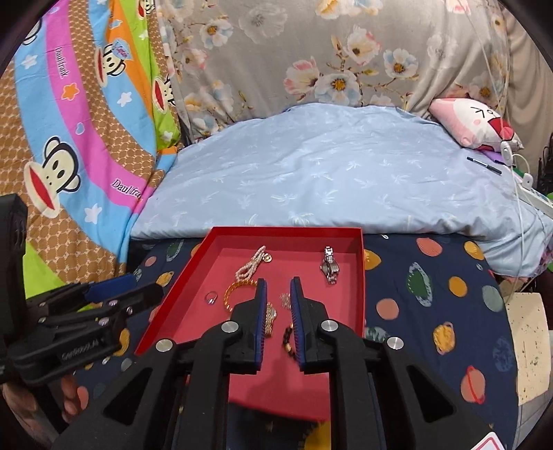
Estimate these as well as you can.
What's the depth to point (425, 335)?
18.6 centimetres.
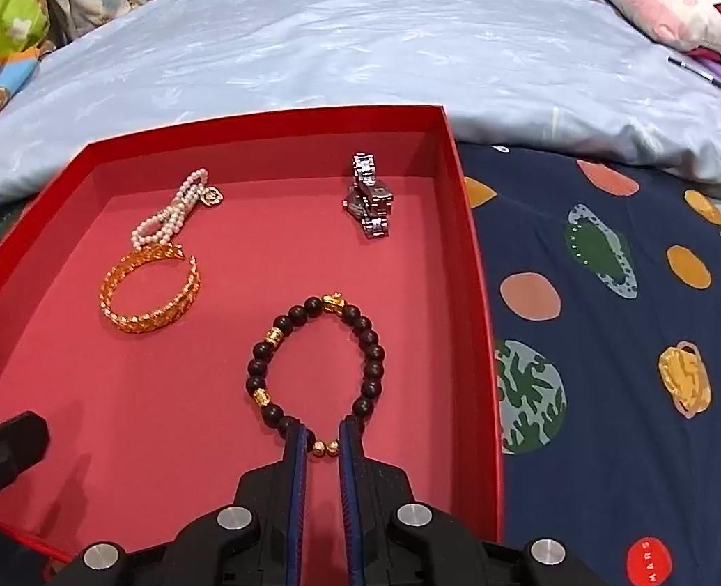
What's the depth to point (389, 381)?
16.6 centimetres.
